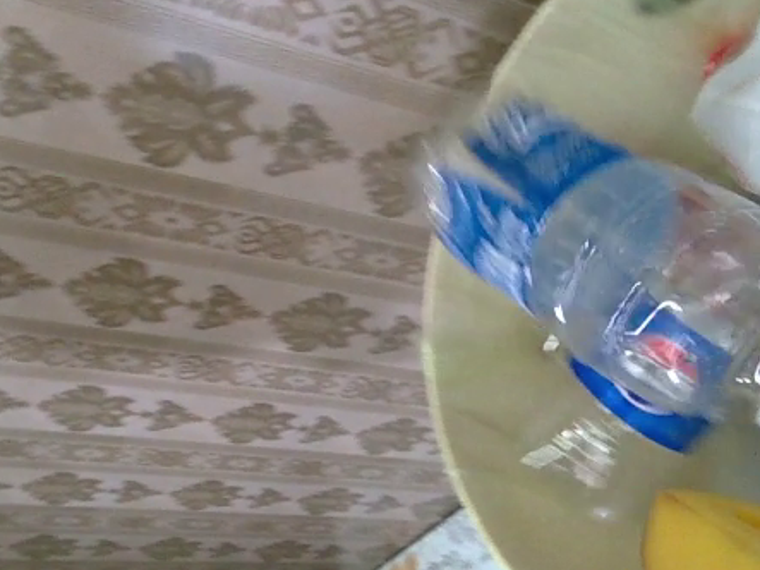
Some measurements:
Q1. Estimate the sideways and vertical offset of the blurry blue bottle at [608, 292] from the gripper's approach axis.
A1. Shift 3.7 in to the right and 0.8 in down.

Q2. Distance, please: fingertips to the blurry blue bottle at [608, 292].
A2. Looks like 5.8 in.

